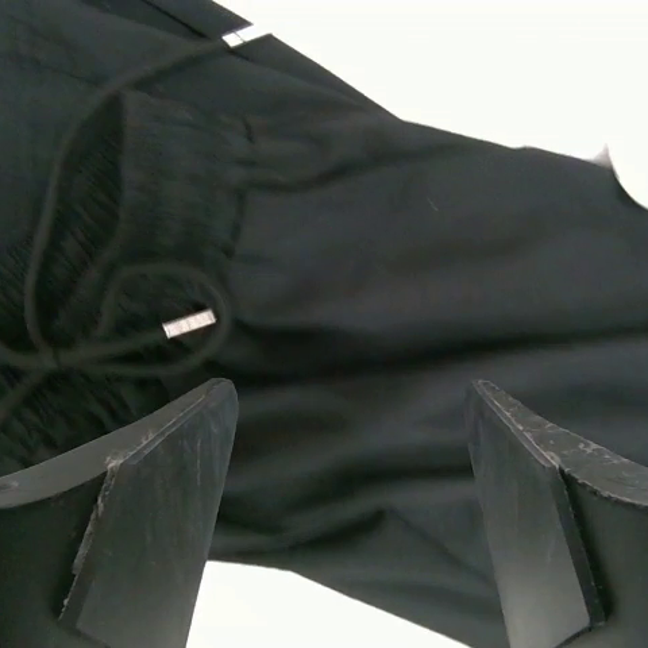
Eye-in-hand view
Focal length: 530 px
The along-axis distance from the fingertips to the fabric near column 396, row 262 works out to 7 centimetres.
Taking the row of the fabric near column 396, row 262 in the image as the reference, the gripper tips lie below it.
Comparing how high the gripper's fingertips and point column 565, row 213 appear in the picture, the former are lower.
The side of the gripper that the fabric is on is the right.
